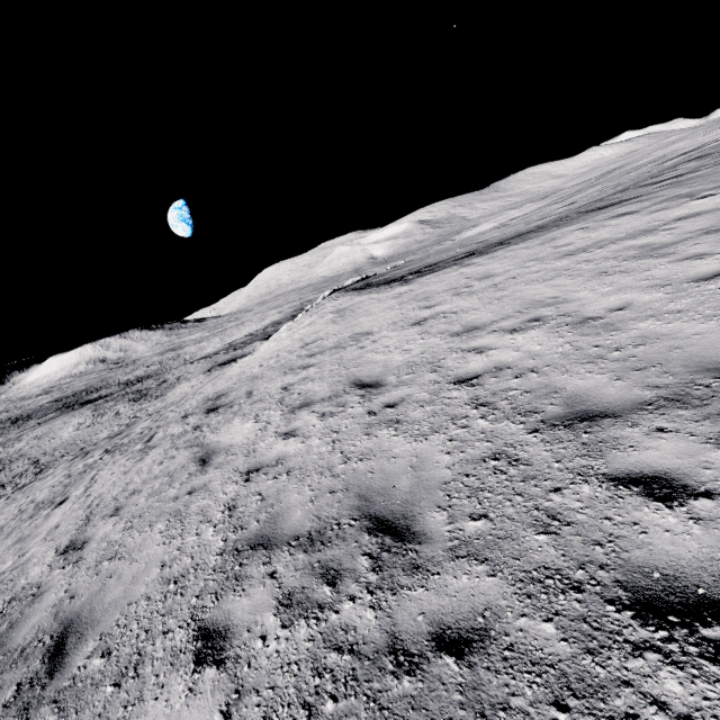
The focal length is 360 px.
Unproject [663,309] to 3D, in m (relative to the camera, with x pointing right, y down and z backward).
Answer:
(4.57, -0.75, -5.42)

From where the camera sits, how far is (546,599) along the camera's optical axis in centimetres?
250

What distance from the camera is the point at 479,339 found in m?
7.29

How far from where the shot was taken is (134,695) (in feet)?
10.3

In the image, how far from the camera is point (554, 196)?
28281 mm

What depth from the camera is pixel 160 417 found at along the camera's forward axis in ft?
66.6

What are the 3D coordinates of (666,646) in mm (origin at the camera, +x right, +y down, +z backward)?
(1713, 1600, -2012)

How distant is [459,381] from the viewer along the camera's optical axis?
241 inches

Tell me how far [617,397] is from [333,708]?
4014 mm

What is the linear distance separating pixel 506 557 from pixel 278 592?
7.22 feet

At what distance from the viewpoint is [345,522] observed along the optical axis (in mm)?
4102

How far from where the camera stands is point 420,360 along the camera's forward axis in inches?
304

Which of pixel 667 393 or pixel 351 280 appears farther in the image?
pixel 351 280

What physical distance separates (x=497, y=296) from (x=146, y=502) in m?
9.23

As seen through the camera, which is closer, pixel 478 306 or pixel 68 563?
pixel 68 563

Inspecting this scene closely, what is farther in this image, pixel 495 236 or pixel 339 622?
pixel 495 236

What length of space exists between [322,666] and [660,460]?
3.26 metres

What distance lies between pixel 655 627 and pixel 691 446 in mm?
1747

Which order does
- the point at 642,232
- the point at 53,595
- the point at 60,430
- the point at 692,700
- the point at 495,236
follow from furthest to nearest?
the point at 60,430
the point at 495,236
the point at 642,232
the point at 53,595
the point at 692,700

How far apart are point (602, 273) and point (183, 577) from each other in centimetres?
911

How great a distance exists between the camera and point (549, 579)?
103 inches

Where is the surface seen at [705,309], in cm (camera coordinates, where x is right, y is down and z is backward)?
(475, -69, -494)

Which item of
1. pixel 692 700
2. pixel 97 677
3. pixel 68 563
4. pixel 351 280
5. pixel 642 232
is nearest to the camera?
pixel 692 700
